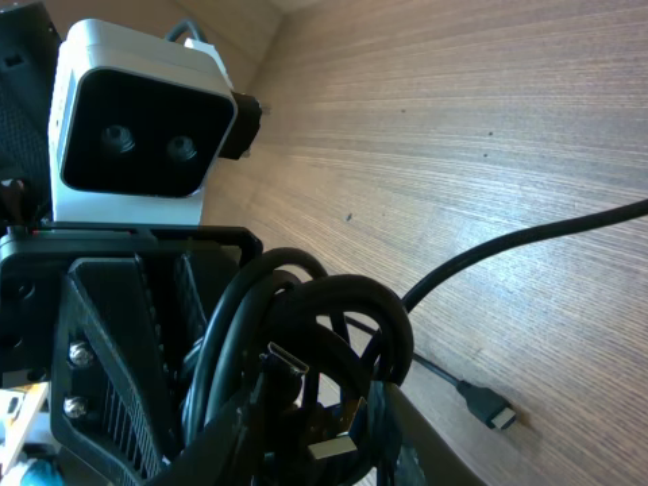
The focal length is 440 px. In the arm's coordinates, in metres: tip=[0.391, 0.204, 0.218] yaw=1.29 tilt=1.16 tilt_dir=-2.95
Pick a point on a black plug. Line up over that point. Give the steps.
Black plug: at (490, 409)
Going straight down, the gripper lands at: (635, 461)
Offset right in the picture ≈ -0.075 m
Offset up in the picture ≈ 0.036 m
Picture right, in the arm's axes = (cos(yaw), sin(yaw)) = (cos(1.29), sin(1.29)) = (0.277, 0.961)
Picture up, in the arm's axes = (-sin(yaw), cos(yaw)) = (-0.961, 0.277)
Move = offset right × picture right + offset up × picture up = -0.075 × (0.277, 0.961) + 0.036 × (-0.961, 0.277) = (-0.055, -0.062) m
New position = tip + move = (0.391, 0.204) + (-0.055, -0.062) = (0.336, 0.142) m
Distance to move = √((-0.055)² + (-0.062)²) = 0.083 m
Already lined up (within 0.02 m)? 0.083 ≥ 0.02, so no
